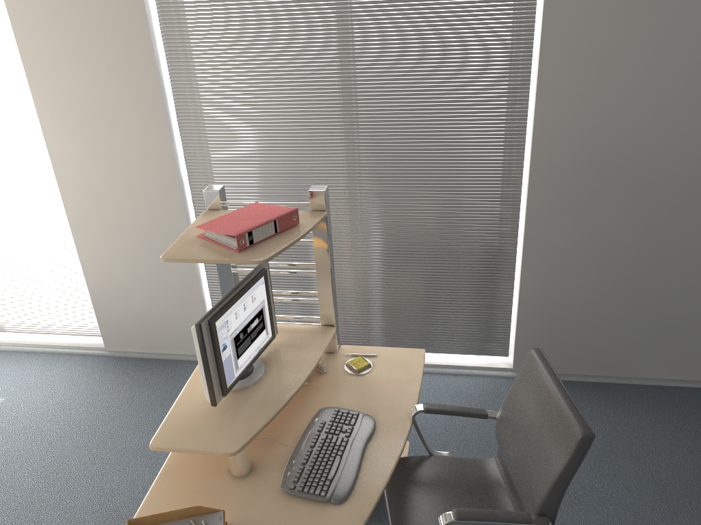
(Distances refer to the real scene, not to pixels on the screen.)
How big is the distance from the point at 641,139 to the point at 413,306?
5.23 ft

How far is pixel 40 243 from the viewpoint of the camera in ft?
13.3

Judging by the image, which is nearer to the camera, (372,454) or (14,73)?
(372,454)

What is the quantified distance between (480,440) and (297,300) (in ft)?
4.47

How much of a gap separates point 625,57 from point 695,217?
951 mm

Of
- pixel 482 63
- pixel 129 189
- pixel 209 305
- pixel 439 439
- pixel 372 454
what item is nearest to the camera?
pixel 372 454

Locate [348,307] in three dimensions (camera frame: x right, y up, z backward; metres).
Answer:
(-0.02, -0.29, -3.90)

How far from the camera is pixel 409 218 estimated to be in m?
3.55

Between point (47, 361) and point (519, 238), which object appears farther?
point (47, 361)

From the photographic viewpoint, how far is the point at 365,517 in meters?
2.07

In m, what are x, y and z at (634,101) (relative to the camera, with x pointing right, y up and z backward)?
(1.41, 0.80, -3.00)

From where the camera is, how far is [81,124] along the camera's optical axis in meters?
3.52

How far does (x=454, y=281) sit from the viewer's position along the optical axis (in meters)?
3.70

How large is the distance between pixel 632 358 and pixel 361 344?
167 cm

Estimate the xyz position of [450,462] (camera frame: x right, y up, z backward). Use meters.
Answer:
(0.42, -0.84, -2.54)

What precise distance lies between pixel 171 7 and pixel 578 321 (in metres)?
2.89

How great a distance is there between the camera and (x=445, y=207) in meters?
3.48

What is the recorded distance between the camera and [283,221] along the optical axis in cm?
240

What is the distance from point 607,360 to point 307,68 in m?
2.48

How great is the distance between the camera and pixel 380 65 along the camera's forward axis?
3174 millimetres

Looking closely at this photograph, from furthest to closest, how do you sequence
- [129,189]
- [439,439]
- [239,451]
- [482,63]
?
[129,189] → [439,439] → [482,63] → [239,451]

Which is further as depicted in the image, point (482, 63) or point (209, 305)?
point (209, 305)

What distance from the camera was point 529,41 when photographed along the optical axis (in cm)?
301
